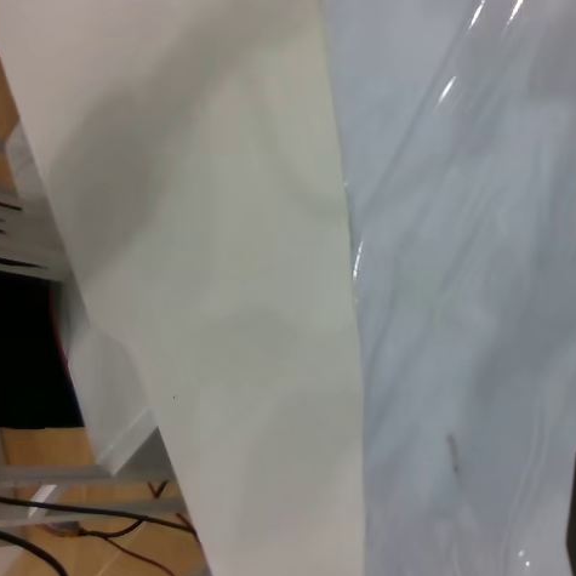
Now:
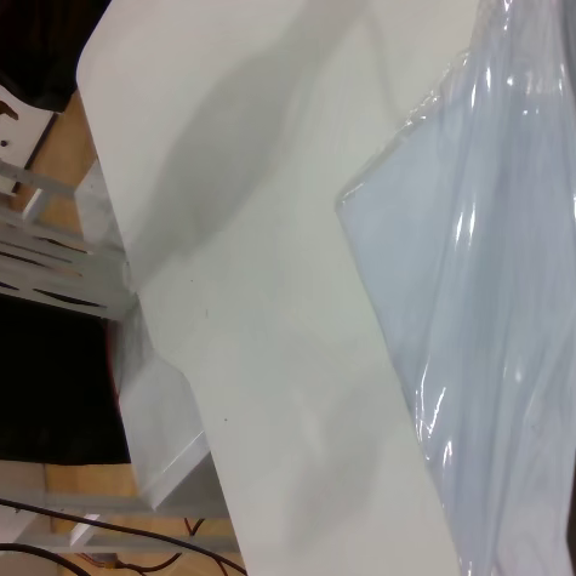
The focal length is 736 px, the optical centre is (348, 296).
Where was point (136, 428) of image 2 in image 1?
[89, 393]
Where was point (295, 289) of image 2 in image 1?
[241, 250]
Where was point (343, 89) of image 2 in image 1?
[284, 18]
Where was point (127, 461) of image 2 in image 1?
[81, 424]
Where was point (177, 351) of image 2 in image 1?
[116, 321]
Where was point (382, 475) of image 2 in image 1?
[347, 456]
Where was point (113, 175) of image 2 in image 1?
[34, 126]
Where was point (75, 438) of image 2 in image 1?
[25, 405]
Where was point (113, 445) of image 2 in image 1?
[65, 406]
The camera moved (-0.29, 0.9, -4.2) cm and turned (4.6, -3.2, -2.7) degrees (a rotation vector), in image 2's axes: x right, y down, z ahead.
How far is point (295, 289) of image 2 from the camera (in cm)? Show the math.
Match in image 1: (241, 250)
Lens distortion: small
Corrected for the turn = (241, 250) rotated by (-4.6, 3.2, 2.7) degrees = (284, 305)
Shift in y = 305 - 289 = 16 px
Pixels from centre = 305 - 296 = 9 px
Depth = (focal length * move down - pixels from centre * move ahead) / shift = (736 * 0.9 - 9 * (-4.2)) / 16 = (662.4 - (-37.8)) / 16 = 700.2 / 16 = 43.8 cm
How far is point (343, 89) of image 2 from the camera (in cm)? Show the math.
Match in image 1: (284, 18)
Lens distortion: small
Corrected for the turn = (284, 18) rotated by (-4.6, 3.2, 2.7) degrees = (338, 83)
Shift in y = 83 - 89 = -6 px, too small to triangulate
Depth: about 45.5 cm
